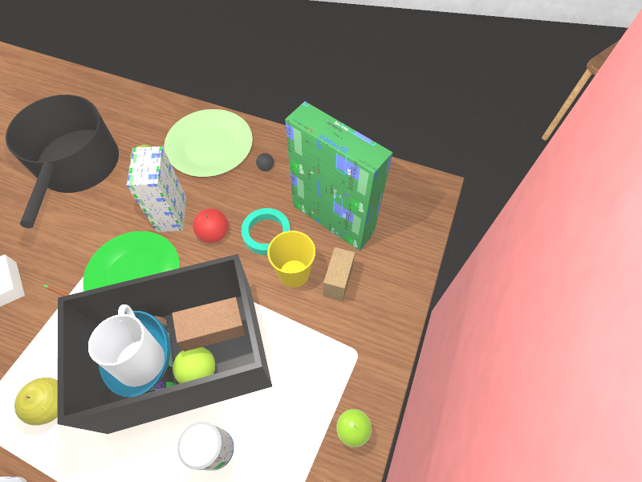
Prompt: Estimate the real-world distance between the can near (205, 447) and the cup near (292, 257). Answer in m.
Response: Around 0.402 m.

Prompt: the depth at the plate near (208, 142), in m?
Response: Around 1.088 m.

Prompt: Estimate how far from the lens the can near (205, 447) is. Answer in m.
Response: Around 0.654 m.

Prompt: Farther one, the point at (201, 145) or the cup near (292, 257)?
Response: The point at (201, 145).

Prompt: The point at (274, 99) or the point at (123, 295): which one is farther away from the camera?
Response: The point at (274, 99).

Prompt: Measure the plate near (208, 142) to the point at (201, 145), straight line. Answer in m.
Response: Around 0.017 m.

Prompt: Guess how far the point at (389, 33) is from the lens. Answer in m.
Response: Around 2.632 m.

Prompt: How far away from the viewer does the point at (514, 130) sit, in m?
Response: Around 2.269 m.

